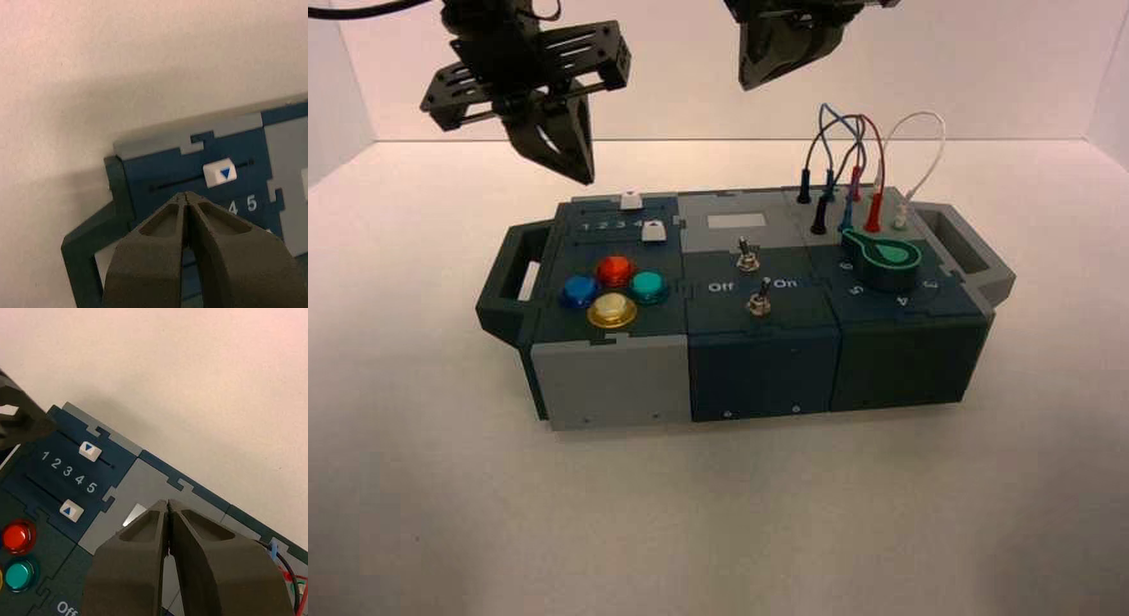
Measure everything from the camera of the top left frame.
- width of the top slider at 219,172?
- 20 mm
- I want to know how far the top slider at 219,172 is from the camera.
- 171 mm
